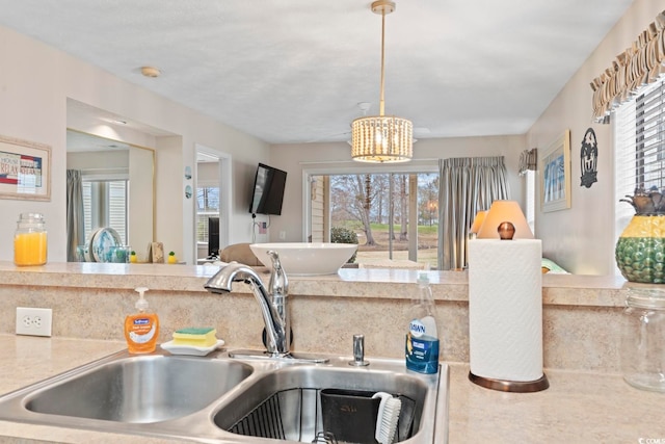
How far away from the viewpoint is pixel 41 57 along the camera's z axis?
3.17 meters

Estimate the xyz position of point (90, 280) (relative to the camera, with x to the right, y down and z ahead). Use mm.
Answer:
(-650, 157, 1300)

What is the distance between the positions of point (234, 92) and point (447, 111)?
7.20ft

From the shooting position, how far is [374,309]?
115 centimetres

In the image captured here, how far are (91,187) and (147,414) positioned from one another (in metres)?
3.31

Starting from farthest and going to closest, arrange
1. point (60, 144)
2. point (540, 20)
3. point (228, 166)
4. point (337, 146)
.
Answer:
point (337, 146)
point (228, 166)
point (60, 144)
point (540, 20)

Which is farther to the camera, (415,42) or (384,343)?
(415,42)

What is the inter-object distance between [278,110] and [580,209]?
298 centimetres

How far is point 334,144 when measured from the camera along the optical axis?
22.7 feet

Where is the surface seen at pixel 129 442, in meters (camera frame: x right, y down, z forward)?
(-0.30, 0.33, 0.72)

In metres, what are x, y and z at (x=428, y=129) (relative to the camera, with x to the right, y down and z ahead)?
(1.17, -1.13, 5.89)

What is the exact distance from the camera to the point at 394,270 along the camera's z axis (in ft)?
4.69

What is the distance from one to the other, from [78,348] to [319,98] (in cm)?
362

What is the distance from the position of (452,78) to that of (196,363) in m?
3.40

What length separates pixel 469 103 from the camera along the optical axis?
15.4 feet

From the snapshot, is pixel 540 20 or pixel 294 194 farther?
pixel 294 194

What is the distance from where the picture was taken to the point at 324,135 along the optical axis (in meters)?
6.37

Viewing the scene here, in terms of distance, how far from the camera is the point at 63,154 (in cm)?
338

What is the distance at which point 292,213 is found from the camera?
7.09 meters

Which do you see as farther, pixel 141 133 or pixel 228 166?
pixel 228 166

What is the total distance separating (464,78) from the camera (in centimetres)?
390

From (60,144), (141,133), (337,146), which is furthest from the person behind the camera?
(337,146)

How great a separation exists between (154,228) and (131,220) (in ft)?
0.84
